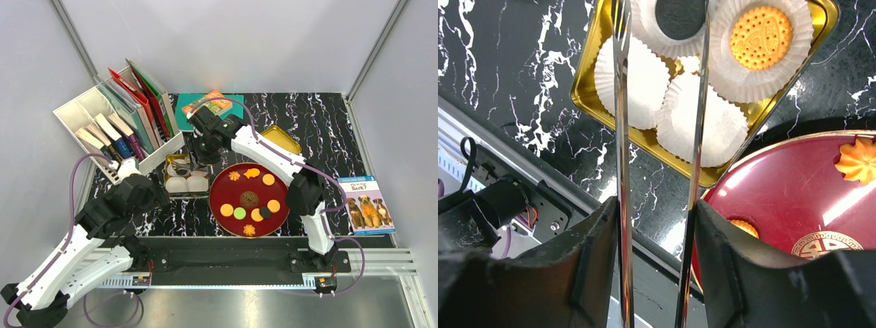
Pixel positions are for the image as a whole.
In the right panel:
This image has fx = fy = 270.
Operator: Is the tool tip left of the dark cookie @ [679, 17]? Reply YES or NO.
Robot: YES
Operator: Is the tool tip left of the orange cookie @ [761, 37]? Reply YES or NO.
Robot: YES
Operator: Is the tool tip left of the gold tin @ [585, 99]? Reply YES or NO.
Robot: NO
Operator: Report the distance the gold tin @ [585, 99] lies ahead of the fingertips along the gripper's heading. Answer in m. Digits only.
Robot: 0.151
Operator: After a 0.1 metres push forward along its pointing axis, is the end effector still shy of the dark cookie @ [679, 17]? Reply YES or NO.
Robot: YES
Operator: Tell me the distance between the camera and the orange cookie @ [761, 37]. Answer in m. Digits only.
Robot: 0.217
